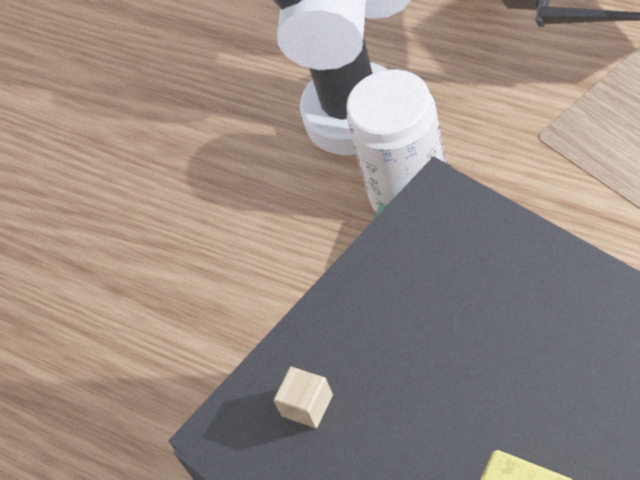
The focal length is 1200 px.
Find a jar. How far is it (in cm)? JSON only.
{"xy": [392, 131], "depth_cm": 109.5}
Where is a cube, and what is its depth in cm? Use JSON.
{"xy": [303, 397], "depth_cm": 74.1}
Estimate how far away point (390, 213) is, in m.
0.83
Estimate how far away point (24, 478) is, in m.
1.14
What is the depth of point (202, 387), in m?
1.16
